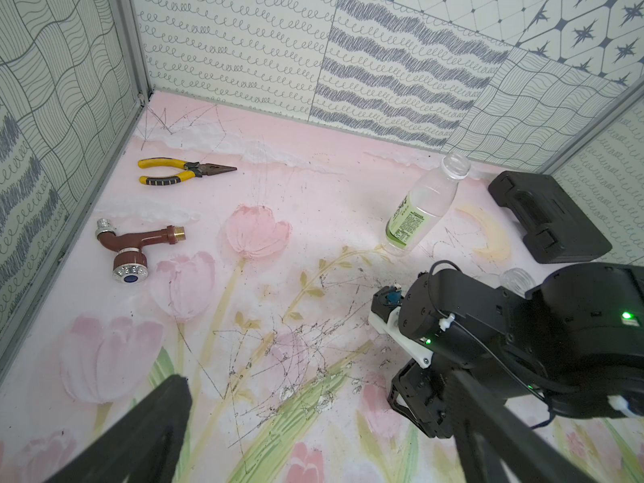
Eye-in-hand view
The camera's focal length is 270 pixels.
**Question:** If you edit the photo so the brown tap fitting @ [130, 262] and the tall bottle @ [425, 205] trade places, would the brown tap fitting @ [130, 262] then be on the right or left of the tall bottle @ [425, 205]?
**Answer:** right

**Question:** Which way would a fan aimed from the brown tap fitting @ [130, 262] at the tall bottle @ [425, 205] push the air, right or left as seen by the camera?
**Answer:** right

